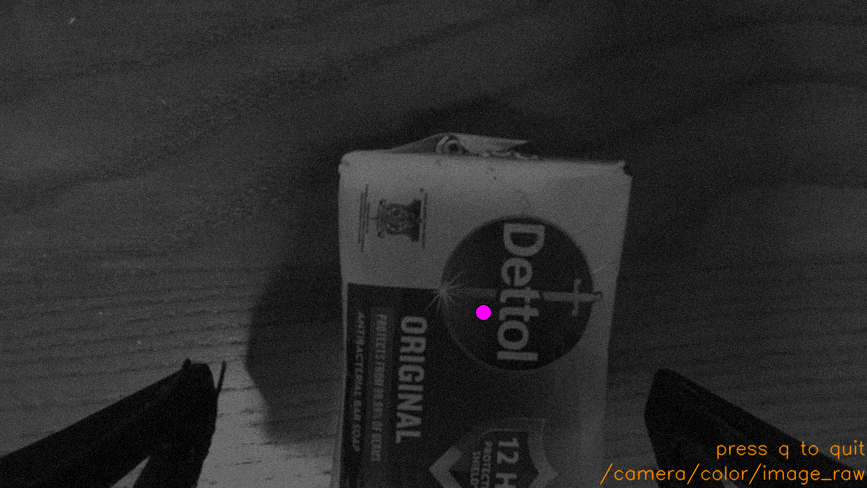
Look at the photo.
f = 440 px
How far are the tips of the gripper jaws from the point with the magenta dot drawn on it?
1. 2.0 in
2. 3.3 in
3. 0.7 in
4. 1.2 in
4. 1.2 in
